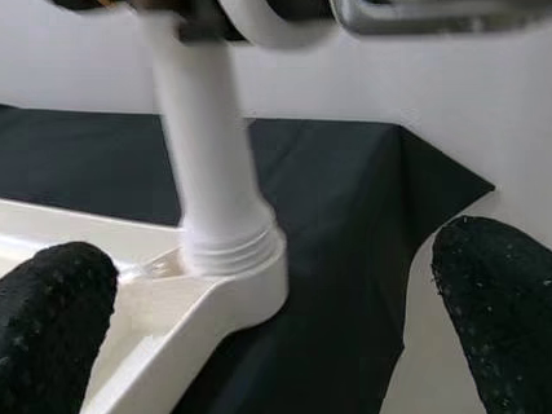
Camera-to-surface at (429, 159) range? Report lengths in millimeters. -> 470
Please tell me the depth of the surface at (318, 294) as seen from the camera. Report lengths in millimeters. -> 302
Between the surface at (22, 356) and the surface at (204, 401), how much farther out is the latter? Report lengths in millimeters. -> 167
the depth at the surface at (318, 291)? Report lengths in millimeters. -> 304
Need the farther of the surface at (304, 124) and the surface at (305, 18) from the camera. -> surface at (304, 124)
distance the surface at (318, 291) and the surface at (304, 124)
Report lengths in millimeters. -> 241
